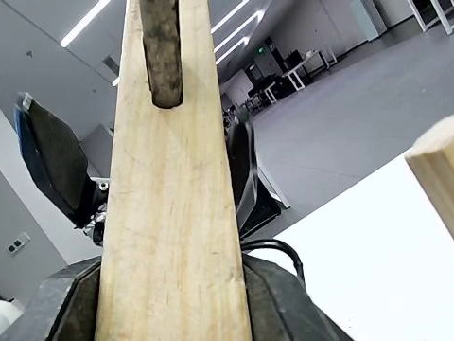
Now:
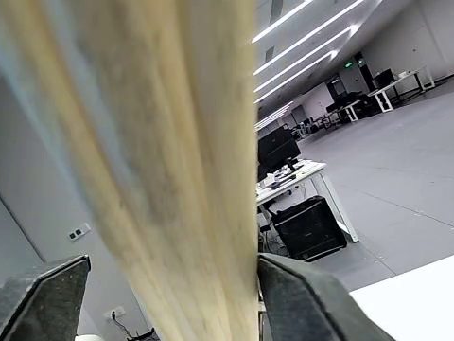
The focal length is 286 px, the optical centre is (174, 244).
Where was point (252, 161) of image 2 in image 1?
moved
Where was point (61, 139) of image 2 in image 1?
moved
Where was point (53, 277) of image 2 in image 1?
on the gripper
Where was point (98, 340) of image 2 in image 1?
[11, 305]
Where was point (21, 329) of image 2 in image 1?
on the gripper
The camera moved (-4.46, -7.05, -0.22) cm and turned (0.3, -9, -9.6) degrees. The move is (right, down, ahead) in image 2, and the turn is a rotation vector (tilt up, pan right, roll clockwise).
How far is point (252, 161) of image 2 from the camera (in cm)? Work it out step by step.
Same point in image 1: it moved, so can't triangulate
Depth by eye: about 7.0 cm
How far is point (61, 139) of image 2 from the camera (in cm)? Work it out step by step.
Same point in image 1: it moved, so can't triangulate
Depth by eye: about 6.5 cm
